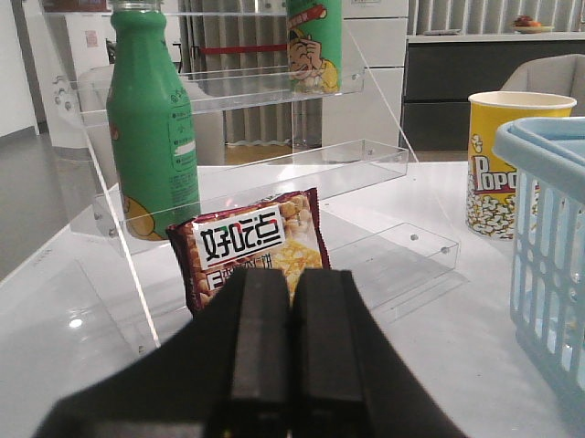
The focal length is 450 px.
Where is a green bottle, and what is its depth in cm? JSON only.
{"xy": [149, 104], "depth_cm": 34.3}
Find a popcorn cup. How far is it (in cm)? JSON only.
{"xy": [490, 177], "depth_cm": 57.2}
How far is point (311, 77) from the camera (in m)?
0.522
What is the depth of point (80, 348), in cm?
40.7
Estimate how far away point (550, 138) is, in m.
0.394
